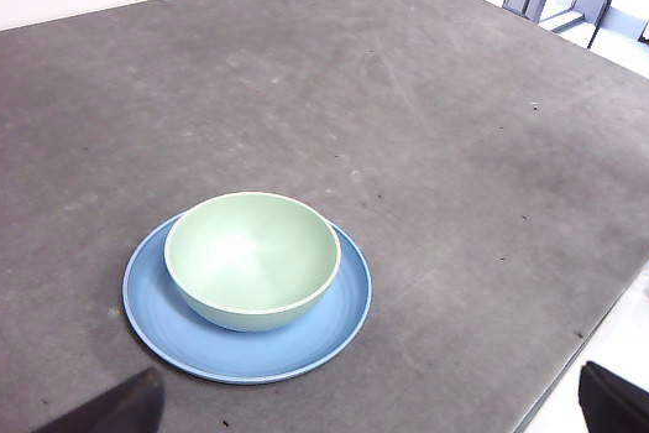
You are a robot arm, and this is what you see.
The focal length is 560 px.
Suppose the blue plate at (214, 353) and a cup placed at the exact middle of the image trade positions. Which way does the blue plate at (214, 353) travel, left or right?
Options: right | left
right
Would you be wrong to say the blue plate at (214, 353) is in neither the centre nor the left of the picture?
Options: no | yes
yes
